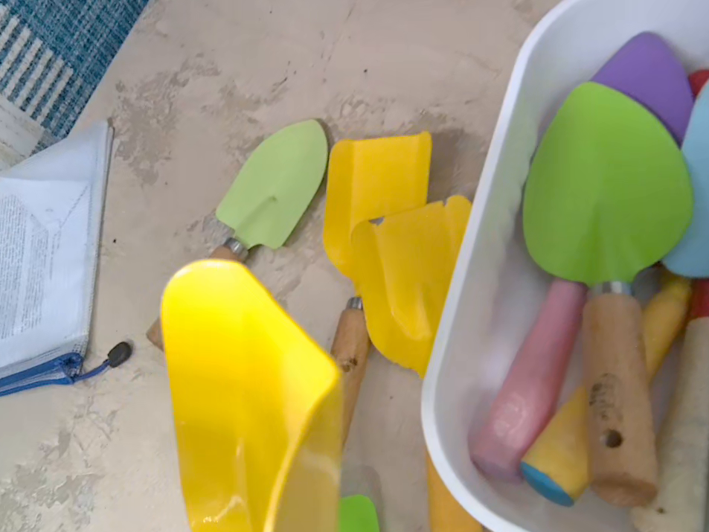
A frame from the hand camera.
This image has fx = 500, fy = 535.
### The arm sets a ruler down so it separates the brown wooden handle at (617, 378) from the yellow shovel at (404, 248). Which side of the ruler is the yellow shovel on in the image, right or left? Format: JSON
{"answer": "left"}

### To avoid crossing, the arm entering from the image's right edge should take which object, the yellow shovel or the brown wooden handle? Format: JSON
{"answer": "the brown wooden handle"}

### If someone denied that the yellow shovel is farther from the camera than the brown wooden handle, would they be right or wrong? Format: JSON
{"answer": "wrong"}

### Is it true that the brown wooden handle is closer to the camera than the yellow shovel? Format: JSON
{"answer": "yes"}

